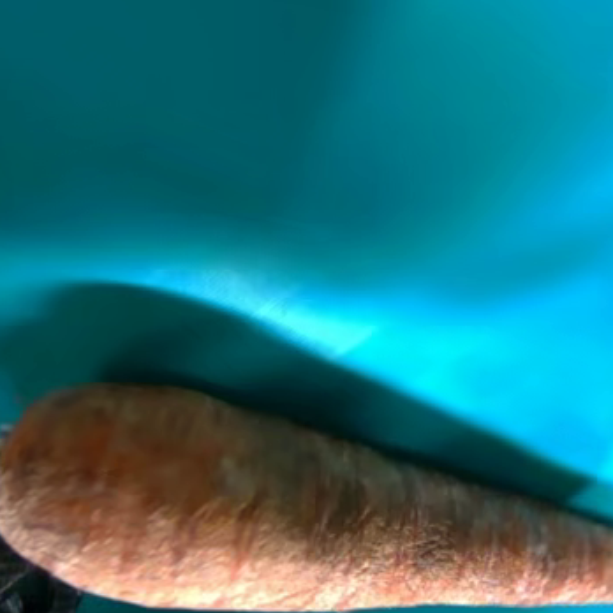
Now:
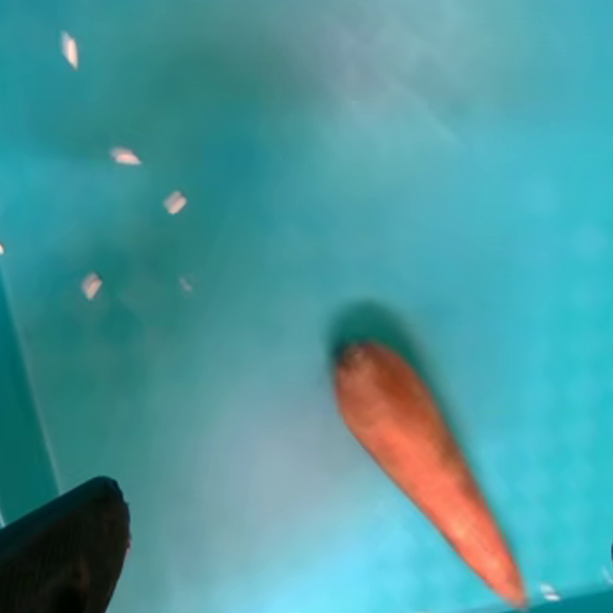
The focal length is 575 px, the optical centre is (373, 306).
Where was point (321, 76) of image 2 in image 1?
out of view
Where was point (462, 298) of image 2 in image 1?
out of view
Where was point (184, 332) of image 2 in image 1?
out of view
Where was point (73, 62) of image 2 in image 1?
out of view
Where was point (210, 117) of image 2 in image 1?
out of view
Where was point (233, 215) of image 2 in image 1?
out of view
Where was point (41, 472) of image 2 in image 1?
out of view
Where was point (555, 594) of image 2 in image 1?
out of view
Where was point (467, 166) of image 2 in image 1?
out of view
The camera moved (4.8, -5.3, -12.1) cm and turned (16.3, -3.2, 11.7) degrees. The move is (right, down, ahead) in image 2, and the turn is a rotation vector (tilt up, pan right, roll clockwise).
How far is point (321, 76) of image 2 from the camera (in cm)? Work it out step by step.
Same point in image 1: out of view, so can't triangulate
Depth by eye ≈ 16.0 cm
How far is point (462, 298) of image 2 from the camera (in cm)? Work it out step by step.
Same point in image 1: out of view, so can't triangulate
Depth by eye ≈ 18.7 cm
